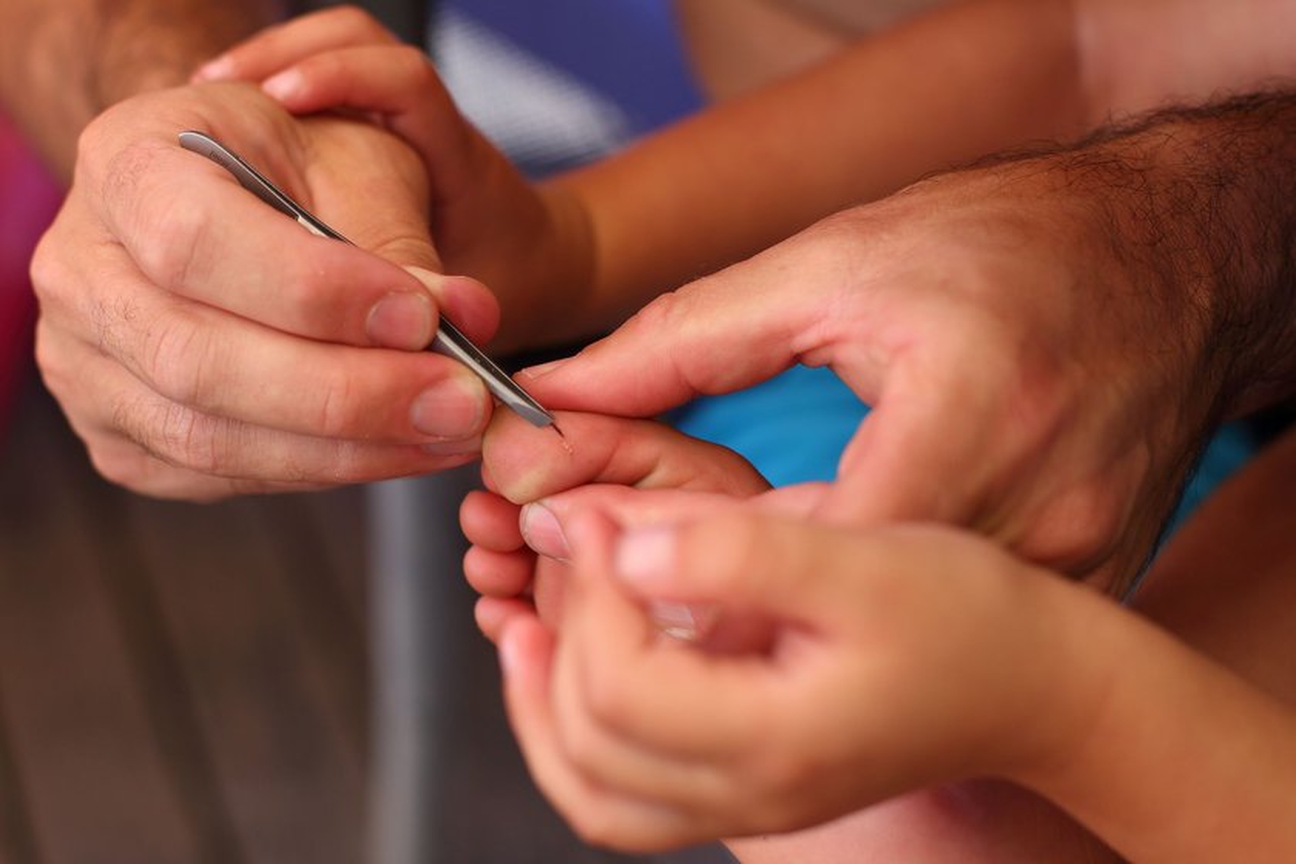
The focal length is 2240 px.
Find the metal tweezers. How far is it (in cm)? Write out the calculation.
Pixel: (313, 224)
Endpoints: (187, 131), (551, 425)
Apparent size = √((551 − 187)² + (425 − 131)²) = 468 px
Actual size ≈ 8.5 cm
Depth = focal length × actual size ÷ apparent size = 2240 × 8.5 ÷ 468 = 40.7 cm
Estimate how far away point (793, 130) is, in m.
0.575
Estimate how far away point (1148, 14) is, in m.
0.570
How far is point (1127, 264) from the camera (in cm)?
40.6
